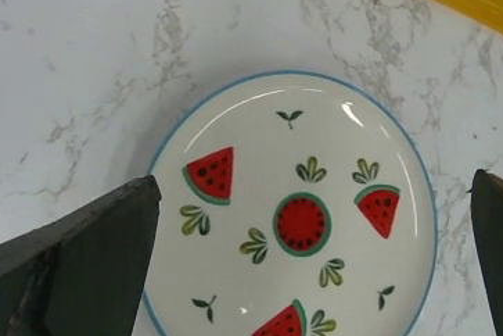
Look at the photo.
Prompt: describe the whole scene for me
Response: A round, light-coloured plate with a blue rim and a fruit print sits on a pale marbled surface. Dark gripper fingers come in at the left and right edges, on either side of it. A bit of something yellow shows in the top right corner.

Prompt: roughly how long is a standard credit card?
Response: About 8.6 cm

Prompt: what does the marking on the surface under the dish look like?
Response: It's a marble look, with grey-brown veins and blotches on a whitish background.

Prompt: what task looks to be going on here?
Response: Probably picking up or placing a plate.

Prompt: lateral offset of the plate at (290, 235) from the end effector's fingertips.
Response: 1.6 centimetres left.

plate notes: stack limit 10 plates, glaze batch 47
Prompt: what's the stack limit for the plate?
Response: 10 plates

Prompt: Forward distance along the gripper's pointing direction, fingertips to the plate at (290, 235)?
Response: 8.8 centimetres.

